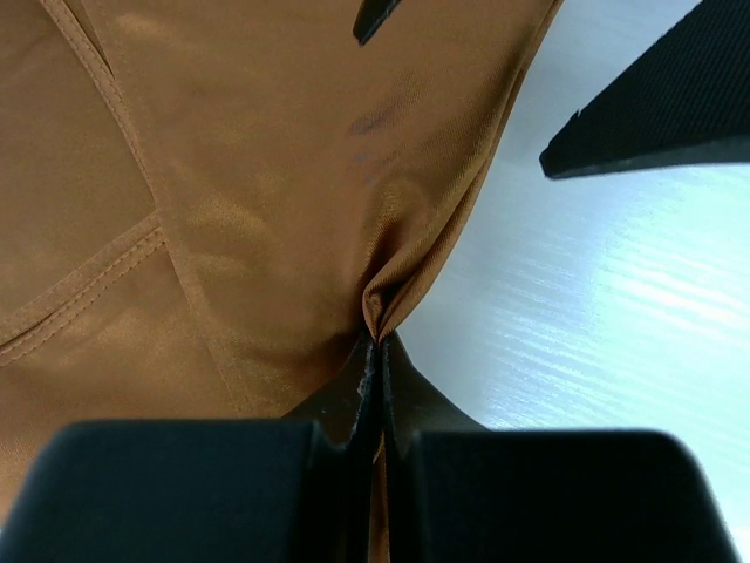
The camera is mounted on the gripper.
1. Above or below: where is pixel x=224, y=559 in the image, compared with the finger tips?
below
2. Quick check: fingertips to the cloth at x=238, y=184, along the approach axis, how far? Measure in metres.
0.050 m
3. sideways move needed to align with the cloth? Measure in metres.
left by 0.049 m
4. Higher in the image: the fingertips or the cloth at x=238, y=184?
the cloth at x=238, y=184
